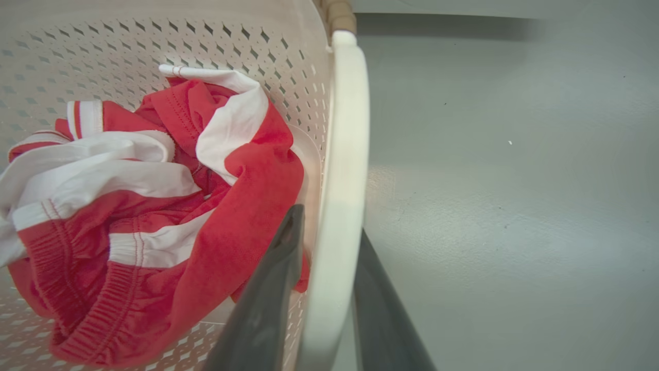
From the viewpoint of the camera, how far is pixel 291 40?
14.6 centimetres

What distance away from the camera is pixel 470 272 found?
19.1 centimetres

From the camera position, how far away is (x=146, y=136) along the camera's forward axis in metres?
0.171

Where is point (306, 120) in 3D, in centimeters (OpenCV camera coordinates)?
(-1.7, -6.0, 18.1)

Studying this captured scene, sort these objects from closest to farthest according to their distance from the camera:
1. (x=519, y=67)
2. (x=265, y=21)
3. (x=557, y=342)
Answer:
(x=265, y=21) < (x=557, y=342) < (x=519, y=67)

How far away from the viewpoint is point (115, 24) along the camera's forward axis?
0.558 ft

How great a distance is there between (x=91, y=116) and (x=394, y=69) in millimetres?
245

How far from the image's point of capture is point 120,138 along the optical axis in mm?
167

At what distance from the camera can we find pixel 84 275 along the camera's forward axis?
0.143 metres

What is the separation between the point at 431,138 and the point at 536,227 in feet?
0.346

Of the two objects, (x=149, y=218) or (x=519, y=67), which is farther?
(x=519, y=67)

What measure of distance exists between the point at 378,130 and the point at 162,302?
202 mm

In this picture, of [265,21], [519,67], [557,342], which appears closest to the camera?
[265,21]

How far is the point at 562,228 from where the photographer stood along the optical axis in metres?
0.185

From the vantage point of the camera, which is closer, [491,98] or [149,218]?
[149,218]

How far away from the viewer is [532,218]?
7.48 inches

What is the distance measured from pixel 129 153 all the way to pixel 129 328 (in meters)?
0.108

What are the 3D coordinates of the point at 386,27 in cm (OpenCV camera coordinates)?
(5.2, -16.5, 23.2)

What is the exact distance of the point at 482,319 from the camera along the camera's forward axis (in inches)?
7.23

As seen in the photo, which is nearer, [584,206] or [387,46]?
[584,206]

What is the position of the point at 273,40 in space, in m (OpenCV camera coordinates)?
(-0.034, -0.100, 0.153)

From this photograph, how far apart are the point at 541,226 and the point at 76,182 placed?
316 mm

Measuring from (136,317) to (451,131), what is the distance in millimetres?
258
